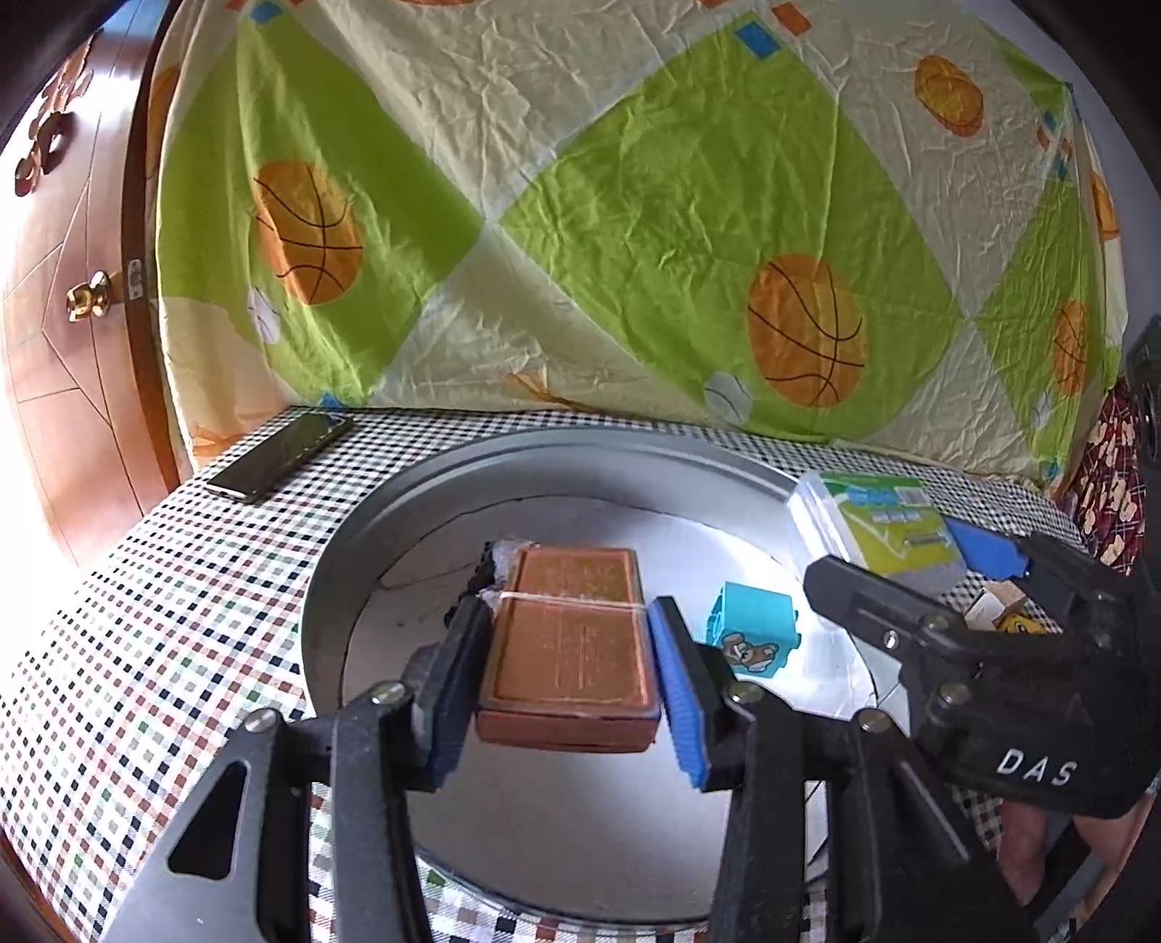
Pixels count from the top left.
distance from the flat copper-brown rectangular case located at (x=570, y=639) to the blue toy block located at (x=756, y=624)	4 inches
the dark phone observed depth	13 inches
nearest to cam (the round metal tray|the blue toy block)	The blue toy block
